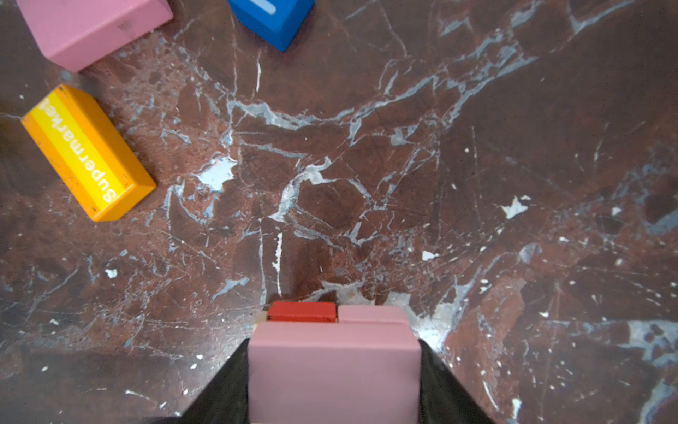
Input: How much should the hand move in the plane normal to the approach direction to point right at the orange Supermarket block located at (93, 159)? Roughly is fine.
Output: Left by 11 cm, up by 6 cm
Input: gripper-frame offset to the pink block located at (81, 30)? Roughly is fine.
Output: Left by 12 cm, up by 11 cm, forward by 8 cm
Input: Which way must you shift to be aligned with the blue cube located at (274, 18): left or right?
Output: Left
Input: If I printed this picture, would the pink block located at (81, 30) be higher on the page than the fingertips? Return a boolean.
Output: True
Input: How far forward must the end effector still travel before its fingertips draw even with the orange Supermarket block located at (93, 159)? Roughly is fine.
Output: 5 cm
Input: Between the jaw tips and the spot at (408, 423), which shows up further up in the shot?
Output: The jaw tips
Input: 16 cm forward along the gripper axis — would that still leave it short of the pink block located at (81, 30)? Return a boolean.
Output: False
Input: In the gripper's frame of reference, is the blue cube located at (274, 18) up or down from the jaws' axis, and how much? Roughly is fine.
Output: Up by 11 cm
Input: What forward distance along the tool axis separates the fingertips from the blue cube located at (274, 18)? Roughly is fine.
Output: 7 cm
